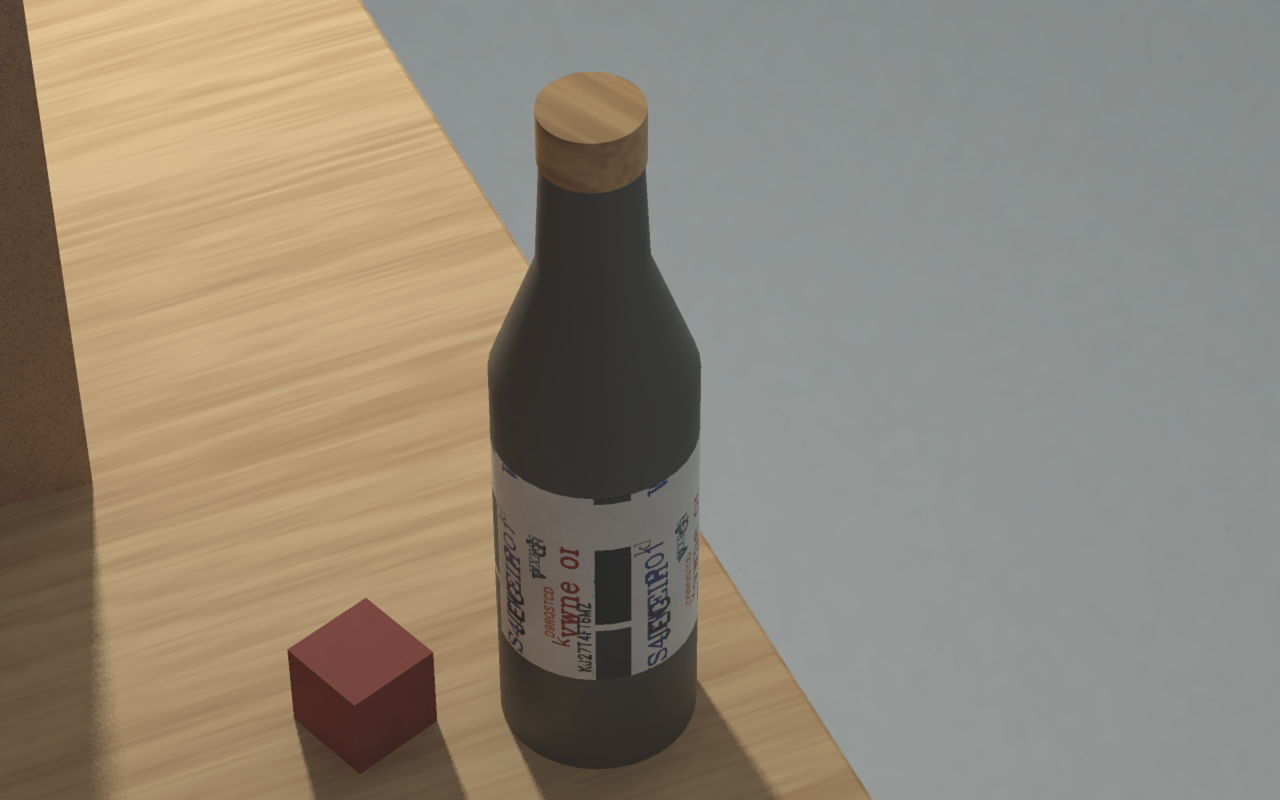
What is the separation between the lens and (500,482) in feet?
3.46

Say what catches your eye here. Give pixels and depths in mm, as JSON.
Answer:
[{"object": "bottle", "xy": [595, 452], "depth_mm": 1024}]

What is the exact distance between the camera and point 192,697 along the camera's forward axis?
3.730 ft

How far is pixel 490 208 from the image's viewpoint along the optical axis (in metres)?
1.30

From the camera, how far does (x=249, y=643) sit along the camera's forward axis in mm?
1153

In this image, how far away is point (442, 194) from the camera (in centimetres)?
130.8

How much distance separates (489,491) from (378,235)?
0.435 ft

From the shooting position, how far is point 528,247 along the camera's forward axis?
224.6cm

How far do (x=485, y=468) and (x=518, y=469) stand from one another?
169 millimetres

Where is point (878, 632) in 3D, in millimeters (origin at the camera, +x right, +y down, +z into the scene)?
(129, 126, 2017)

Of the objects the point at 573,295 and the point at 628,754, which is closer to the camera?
the point at 573,295

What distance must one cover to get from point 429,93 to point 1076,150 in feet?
1.34

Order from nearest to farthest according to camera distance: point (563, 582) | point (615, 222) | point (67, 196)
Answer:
1. point (615, 222)
2. point (563, 582)
3. point (67, 196)

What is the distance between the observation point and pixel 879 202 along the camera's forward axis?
2276mm

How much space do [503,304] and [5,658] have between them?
22.1 cm

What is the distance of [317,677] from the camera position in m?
1.10

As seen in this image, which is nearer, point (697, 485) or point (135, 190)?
point (697, 485)

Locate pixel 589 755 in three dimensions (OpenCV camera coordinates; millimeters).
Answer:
(-15, 106, 1112)
